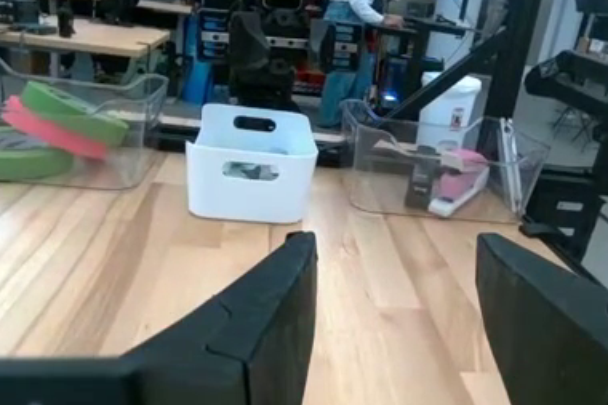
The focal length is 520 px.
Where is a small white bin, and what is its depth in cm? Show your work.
Pixel: (250, 156)
Edges: (188, 157), (312, 173)
Span in the image = √((312 − 188)² + (173 − 157)²) = 125 px
Physical span ≈ 12.7 cm
Depth = focal length × physical span / span in the image = 520 × 12.7 / 125 = 52.8 cm
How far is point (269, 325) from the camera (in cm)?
6.7
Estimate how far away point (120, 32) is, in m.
2.333
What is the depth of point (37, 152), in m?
0.577
